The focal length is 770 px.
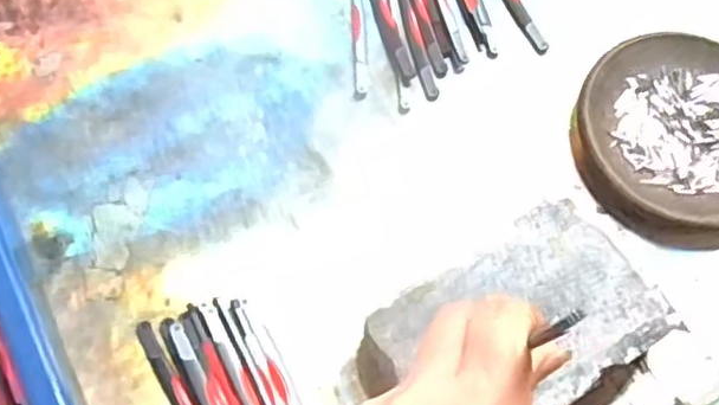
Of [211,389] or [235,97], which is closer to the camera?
[211,389]

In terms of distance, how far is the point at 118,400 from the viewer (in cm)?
37.1

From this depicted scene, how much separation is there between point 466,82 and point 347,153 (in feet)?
0.26

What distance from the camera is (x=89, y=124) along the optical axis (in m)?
0.42

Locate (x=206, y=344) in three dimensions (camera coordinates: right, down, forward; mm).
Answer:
(-72, 67, 370)

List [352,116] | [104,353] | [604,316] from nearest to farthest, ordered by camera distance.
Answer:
1. [604,316]
2. [104,353]
3. [352,116]

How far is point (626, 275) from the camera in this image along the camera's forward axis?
34.2cm

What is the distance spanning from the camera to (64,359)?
1.250 ft

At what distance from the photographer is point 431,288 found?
1.129 feet

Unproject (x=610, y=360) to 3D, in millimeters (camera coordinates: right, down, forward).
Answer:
(110, 69, 331)

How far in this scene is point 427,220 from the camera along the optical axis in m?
0.40

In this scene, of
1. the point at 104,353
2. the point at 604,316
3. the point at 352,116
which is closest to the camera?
the point at 604,316

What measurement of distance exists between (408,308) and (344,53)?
0.538ft

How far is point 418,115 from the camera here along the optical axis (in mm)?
419

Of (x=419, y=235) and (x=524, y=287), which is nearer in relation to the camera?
(x=524, y=287)

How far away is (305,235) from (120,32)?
16.7 cm

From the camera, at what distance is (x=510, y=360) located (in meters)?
0.24

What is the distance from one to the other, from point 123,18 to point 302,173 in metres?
0.15

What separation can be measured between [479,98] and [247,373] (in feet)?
0.62

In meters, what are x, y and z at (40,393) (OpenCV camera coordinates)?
(-0.120, 0.072, 0.300)

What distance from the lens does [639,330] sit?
0.33 m

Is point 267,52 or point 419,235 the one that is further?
point 267,52

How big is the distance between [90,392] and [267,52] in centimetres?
20.1
